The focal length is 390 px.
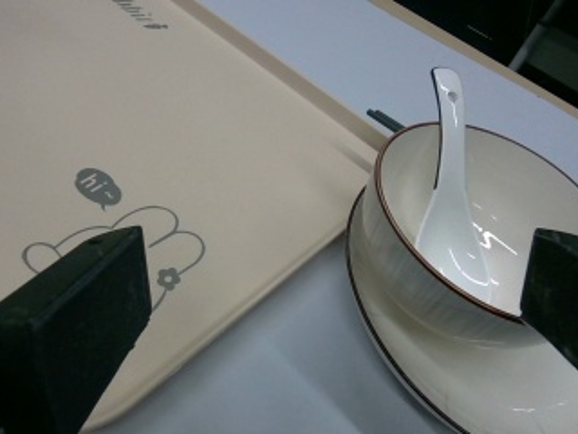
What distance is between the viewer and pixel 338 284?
21.6 cm

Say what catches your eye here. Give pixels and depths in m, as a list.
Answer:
- bowl (398, 263): 0.156 m

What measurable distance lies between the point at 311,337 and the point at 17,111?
227mm

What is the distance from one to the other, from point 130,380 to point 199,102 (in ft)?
0.645

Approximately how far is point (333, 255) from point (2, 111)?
0.222 m

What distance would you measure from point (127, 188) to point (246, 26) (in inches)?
9.19

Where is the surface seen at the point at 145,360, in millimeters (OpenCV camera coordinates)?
(-62, 62, 171)

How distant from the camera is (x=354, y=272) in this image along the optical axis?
0.601 ft

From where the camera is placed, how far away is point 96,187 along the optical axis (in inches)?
8.82

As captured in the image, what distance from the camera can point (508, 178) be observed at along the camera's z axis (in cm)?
21.3

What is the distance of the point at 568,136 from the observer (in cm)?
36.9

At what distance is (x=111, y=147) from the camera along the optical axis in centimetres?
24.5

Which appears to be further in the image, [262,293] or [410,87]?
[410,87]

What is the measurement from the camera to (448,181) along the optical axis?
20.2cm

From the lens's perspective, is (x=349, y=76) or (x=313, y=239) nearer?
(x=313, y=239)

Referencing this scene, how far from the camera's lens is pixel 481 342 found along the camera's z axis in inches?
6.04

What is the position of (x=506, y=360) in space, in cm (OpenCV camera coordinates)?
(11.1, 7.3, 19.5)

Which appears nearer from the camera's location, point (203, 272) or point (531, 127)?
point (203, 272)
